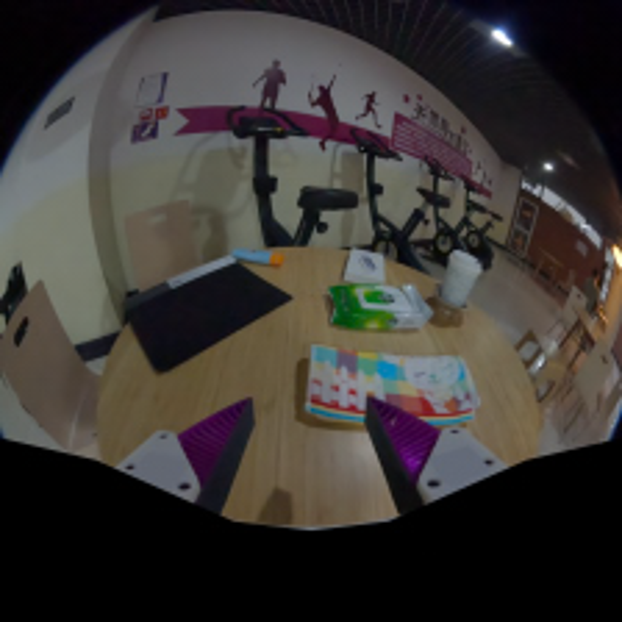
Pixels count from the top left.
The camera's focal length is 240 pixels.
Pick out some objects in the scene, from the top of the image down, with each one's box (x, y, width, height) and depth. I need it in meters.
- black exercise bike: [228, 106, 130, 141], 0.986 m
- black exercise bike: [411, 156, 55, 108], 2.916 m
- black exercise bike: [455, 175, 48, 94], 3.548 m
- wooden chair: [125, 200, 75, 92], 1.038 m
- white paper cup: [442, 250, 41, 58], 0.479 m
- black mat: [131, 264, 161, 108], 0.394 m
- green wet wipes pack: [328, 283, 105, 47], 0.476 m
- colorful checkered tissue pack: [305, 344, 175, 81], 0.340 m

